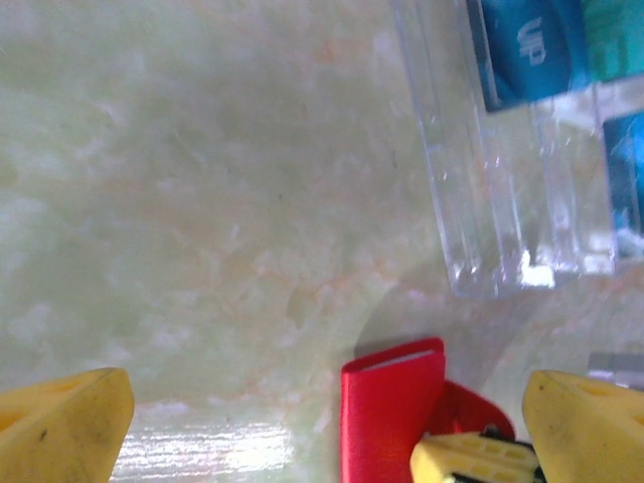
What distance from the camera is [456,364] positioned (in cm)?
27.1

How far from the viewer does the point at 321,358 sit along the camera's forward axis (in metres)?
0.21

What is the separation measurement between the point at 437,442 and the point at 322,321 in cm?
9.9

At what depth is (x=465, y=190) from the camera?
0.887 feet

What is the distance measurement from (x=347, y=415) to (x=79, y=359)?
131mm

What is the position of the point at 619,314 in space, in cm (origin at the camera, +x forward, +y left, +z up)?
(40.9, -31.1, -7.7)

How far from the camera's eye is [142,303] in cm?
16.3

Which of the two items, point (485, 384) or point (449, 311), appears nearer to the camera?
point (449, 311)

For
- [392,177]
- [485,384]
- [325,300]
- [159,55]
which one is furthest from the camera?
[485,384]

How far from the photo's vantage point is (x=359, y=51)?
0.22 m

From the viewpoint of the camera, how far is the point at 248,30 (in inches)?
7.26

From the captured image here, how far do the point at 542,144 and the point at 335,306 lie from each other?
177 mm

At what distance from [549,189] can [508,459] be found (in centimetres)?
17.1

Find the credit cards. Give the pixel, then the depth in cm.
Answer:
(528, 50), 21.8 cm

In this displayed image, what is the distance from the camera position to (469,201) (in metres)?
0.27

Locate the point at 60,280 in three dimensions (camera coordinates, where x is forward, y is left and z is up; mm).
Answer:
(148, 98, -15)

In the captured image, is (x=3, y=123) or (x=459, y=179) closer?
(x=3, y=123)

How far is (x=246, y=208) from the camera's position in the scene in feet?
0.61
